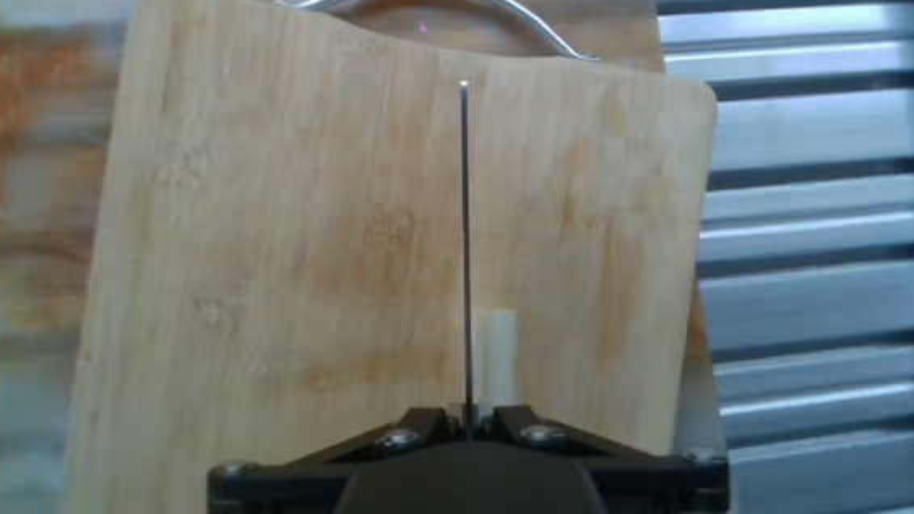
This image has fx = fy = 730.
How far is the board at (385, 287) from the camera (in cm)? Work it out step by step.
True size ≈ 23.4 cm
Edge pixels: (96, 246), (685, 330)
Size in pixels = √((685 - 96)² + (330 - 246)²) = 595 px
Distance from the camera = focal length · true size / size in pixels = 730 · 23.4 / 595 = 28.7 cm
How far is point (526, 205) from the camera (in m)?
0.30
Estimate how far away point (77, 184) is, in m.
0.29
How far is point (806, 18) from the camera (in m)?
0.33
